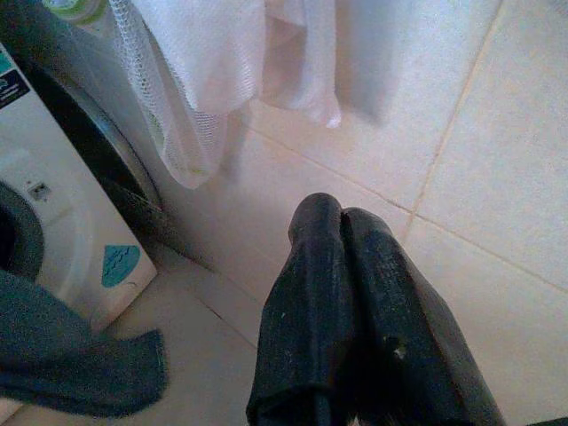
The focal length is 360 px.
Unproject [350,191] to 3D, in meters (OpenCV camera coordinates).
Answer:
(0.070, -0.020, 0.379)

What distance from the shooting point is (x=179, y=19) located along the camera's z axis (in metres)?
0.18

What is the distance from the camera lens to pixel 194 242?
85.4 cm

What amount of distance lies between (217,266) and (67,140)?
458mm

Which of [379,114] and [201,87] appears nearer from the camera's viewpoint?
[201,87]

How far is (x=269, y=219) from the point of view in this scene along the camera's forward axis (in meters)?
0.54

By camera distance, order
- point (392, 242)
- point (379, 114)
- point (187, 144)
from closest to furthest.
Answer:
point (392, 242)
point (379, 114)
point (187, 144)

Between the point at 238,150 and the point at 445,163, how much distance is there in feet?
0.84

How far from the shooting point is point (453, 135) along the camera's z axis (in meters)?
0.26

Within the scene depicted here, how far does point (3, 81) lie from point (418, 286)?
55.2 cm

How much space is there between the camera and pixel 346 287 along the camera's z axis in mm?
62

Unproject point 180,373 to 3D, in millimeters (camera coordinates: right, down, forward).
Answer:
(-229, 361, 795)

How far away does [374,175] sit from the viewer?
341 millimetres

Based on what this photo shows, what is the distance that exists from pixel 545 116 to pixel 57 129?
0.57 m

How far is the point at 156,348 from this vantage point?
81.9 centimetres

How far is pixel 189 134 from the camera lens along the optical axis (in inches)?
14.72

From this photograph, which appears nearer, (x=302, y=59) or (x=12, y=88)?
(x=302, y=59)

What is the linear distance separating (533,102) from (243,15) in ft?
0.58

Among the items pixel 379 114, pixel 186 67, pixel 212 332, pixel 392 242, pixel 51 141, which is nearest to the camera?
pixel 392 242

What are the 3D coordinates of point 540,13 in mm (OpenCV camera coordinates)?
(134, -103, 186)

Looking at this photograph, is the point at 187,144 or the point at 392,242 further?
the point at 187,144

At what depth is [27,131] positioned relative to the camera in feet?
1.57

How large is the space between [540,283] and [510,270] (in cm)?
2.3
